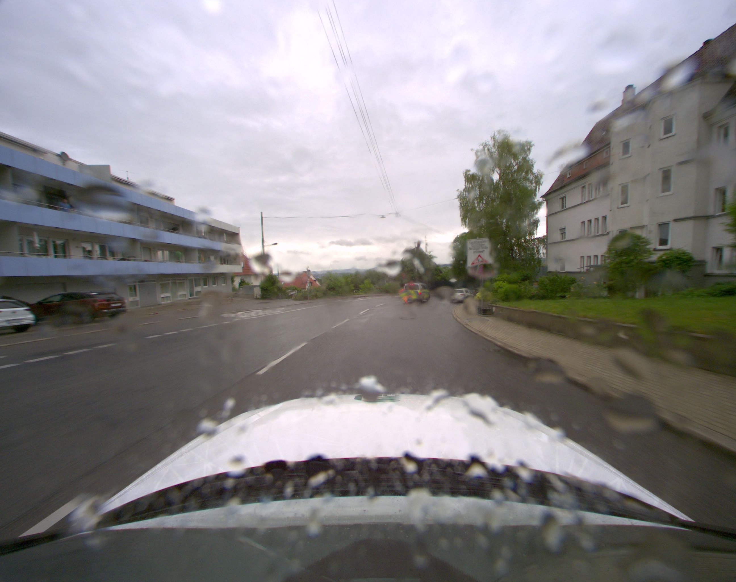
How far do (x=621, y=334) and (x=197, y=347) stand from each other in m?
10.1

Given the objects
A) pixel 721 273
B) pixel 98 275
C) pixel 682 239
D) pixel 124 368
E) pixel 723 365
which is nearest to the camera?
pixel 723 365

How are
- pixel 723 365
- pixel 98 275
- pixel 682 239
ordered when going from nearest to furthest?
pixel 723 365 < pixel 682 239 < pixel 98 275

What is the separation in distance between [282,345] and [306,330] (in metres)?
2.46

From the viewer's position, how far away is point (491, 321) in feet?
37.9

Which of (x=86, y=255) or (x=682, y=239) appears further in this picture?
(x=86, y=255)

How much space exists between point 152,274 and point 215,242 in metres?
14.3

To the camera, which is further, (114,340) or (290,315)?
(290,315)

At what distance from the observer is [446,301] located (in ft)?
104

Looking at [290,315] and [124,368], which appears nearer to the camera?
[124,368]

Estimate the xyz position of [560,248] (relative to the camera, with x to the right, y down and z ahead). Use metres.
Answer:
(18.45, -3.96, 27.04)

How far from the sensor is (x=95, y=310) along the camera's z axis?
13.7 m

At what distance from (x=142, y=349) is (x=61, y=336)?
5.27 metres

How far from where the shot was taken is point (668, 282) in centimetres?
1500

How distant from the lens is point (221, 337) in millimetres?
9145

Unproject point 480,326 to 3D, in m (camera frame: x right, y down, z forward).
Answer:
(4.13, 1.41, 10.61)

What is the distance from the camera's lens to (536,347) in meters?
6.43

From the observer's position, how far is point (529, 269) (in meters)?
29.6

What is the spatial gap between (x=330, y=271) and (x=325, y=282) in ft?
5.15

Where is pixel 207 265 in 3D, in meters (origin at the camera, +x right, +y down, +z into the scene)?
(-18.96, -2.66, 31.49)

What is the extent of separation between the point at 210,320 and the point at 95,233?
488 inches

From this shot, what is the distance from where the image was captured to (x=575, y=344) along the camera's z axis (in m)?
6.43

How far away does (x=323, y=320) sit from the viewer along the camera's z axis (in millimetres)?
13679
